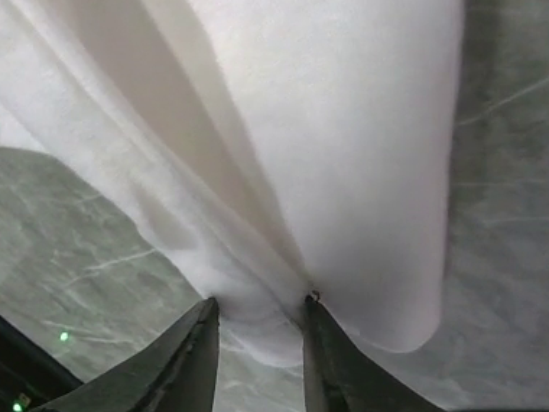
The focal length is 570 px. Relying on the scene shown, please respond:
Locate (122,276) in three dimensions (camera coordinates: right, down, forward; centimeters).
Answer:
(-4.8, 2.2, 17.8)

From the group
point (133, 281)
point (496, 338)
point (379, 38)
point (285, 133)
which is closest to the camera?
point (379, 38)

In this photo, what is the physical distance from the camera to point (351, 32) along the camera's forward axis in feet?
0.305

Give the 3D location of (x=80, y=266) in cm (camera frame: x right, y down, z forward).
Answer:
(-6.3, 2.0, 18.3)

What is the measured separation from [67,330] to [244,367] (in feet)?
0.257

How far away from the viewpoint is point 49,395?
0.264m

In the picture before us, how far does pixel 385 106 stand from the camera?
101 mm

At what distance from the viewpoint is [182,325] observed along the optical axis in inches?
4.79

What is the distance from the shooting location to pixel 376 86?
3.88 inches

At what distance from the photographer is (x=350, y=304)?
144 millimetres

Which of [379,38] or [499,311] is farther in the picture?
[499,311]

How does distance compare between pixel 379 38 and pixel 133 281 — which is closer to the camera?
pixel 379 38

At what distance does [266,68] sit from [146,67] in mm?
23

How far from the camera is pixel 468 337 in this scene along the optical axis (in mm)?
142

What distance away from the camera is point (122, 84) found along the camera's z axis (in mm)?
112

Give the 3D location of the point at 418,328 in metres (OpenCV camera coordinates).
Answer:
(0.037, 0.031, 0.143)

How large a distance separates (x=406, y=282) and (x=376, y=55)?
0.058 meters

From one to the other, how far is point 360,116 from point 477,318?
6.4 cm

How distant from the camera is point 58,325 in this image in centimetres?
22.3

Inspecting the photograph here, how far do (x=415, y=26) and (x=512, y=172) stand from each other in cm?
3.4

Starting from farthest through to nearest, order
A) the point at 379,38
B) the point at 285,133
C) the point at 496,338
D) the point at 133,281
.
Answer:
the point at 133,281
the point at 496,338
the point at 285,133
the point at 379,38

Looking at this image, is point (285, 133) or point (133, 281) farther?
point (133, 281)

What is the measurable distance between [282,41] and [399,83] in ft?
0.069
